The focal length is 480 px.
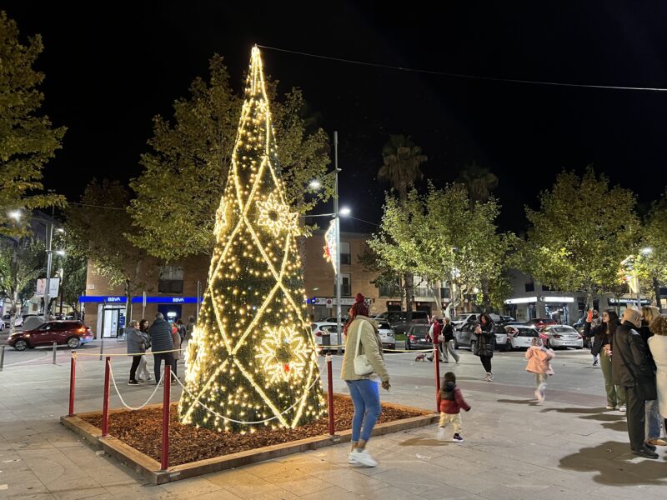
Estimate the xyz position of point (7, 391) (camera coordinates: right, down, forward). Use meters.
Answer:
(-7.34, 3.18, 10.77)

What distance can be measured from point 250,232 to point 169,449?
2.91m

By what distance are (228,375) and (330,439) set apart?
5.05 feet

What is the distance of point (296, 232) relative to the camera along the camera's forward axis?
7.38 meters

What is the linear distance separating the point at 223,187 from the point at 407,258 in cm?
1413

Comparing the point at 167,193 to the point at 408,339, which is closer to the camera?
the point at 167,193

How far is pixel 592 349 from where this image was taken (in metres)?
11.2

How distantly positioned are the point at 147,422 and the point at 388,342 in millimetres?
15306

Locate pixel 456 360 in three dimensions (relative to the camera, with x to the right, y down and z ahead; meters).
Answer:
(3.98, 3.58, 15.49)

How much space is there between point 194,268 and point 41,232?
156 feet

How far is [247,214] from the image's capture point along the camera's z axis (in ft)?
22.4

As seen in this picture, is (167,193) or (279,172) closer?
(279,172)

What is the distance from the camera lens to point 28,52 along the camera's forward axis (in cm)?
1250

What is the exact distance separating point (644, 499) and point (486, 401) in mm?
4833

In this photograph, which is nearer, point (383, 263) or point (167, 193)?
point (167, 193)

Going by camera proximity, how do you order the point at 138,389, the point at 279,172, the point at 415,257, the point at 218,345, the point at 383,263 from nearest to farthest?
the point at 218,345 < the point at 279,172 < the point at 138,389 < the point at 415,257 < the point at 383,263

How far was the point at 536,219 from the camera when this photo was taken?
3128cm

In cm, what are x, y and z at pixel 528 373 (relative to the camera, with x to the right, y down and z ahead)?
(541, 344, 1329)

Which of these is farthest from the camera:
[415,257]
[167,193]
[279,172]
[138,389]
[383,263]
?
[383,263]

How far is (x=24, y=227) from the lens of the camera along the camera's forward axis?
1352 centimetres

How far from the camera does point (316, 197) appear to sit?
19.2 m

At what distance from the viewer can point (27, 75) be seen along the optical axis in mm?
12477

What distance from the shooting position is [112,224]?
3231cm
